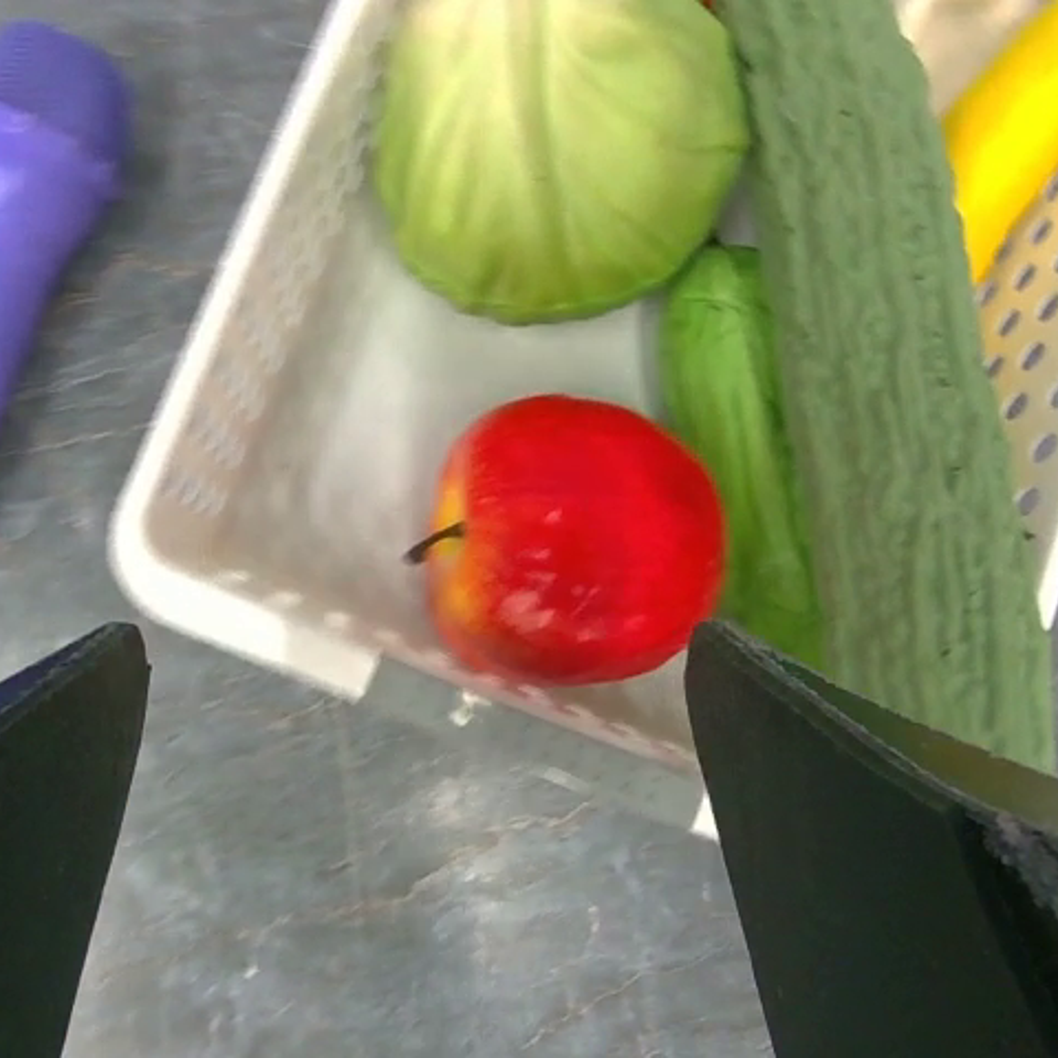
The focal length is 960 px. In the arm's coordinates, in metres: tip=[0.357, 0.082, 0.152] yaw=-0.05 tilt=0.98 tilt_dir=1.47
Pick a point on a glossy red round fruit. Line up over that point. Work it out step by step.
Glossy red round fruit: pixel (580, 541)
Where the gripper would land: (398, 634)
Error right in the picture ≈ 0.043 m
Error up in the picture ≈ 0.021 m
Picture right, in the arm's axes = (cos(yaw), sin(yaw)) = (cos(-0.05), sin(-0.05)) = (0.999, -0.050)
Picture up, in the arm's axes = (-sin(yaw), cos(yaw)) = (0.050, 0.999)
Move = error right * picture right + error up * picture up = 0.043 * (0.999, -0.050) + 0.021 * (0.050, 0.999) = (0.044, 0.019) m
Target = tip + move = (0.357, 0.082) + (0.044, 0.019) = (0.401, 0.101) m
Distance to move = sqrt(0.044^2 + 0.019^2) = 0.048 m
Already lined up (within 0.02 m)? 0.048 >= 0.02, so no
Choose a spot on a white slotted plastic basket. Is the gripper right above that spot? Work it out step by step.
White slotted plastic basket: pixel (232, 419)
Where the gripper would land: (398, 634)
Error right in the picture ≈ -0.041 m
Error up in the picture ≈ 0.055 m
Picture right, in the arm's axes = (cos(yaw), sin(yaw)) = (cos(-0.05), sin(-0.05)) = (0.999, -0.050)
Picture up, in the arm's axes = (-sin(yaw), cos(yaw)) = (0.050, 0.999)
Move = error right * picture right + error up * picture up = -0.041 * (0.999, -0.050) + 0.055 * (0.050, 0.999) = (-0.038, 0.057) m
Target = tip + move = (0.357, 0.082) + (-0.038, 0.057) = (0.319, 0.139) m
Distance to move = sqrt((-0.038)^2 + 0.057^2) = 0.069 m
Lined up (within 0.02 m)? 0.069 >= 0.02, so no
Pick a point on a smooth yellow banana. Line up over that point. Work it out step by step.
Smooth yellow banana: pixel (1052, 89)
Where the gripper would land: (398, 634)
Error right in the picture ≈ 0.178 m
Error up in the picture ≈ 0.145 m
Picture right, in the arm's axes = (cos(yaw), sin(yaw)) = (cos(-0.05), sin(-0.05)) = (0.999, -0.050)
Picture up, in the arm's axes = (-sin(yaw), cos(yaw)) = (0.050, 0.999)
Move = error right * picture right + error up * picture up = 0.178 * (0.999, -0.050) + 0.145 * (0.050, 0.999) = (0.185, 0.136) m
Target = tip + move = (0.357, 0.082) + (0.185, 0.136) = (0.542, 0.218) m
Distance to move = sqrt(0.185^2 + 0.136^2) = 0.230 m
Already lined up (within 0.02 m)? 0.230 >= 0.02, so no
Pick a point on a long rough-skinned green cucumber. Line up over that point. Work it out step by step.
Long rough-skinned green cucumber: pixel (873, 373)
Where the gripper would land: (398, 634)
Error right in the picture ≈ 0.112 m
Error up in the picture ≈ 0.060 m
Picture right, in the arm's axes = (cos(yaw), sin(yaw)) = (cos(-0.05), sin(-0.05)) = (0.999, -0.050)
Picture up, in the arm's axes = (-sin(yaw), cos(yaw)) = (0.050, 0.999)
Move = error right * picture right + error up * picture up = 0.112 * (0.999, -0.050) + 0.060 * (0.050, 0.999) = (0.115, 0.054) m
Target = tip + move = (0.357, 0.082) + (0.115, 0.054) = (0.472, 0.136) m
Distance to move = sqrt(0.115^2 + 0.054^2) = 0.127 m
Already lined up (within 0.02 m)? 0.127 >= 0.02, so no
